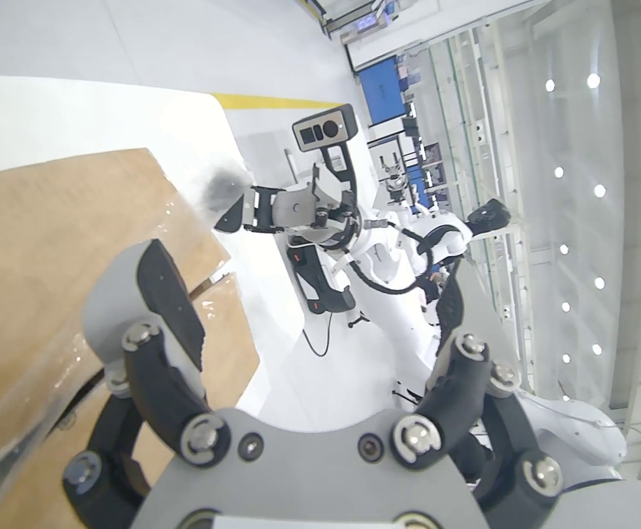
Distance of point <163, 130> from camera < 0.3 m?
No.
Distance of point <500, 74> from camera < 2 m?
No.
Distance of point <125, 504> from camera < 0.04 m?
No.
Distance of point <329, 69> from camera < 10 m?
Yes.
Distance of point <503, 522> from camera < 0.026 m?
No.
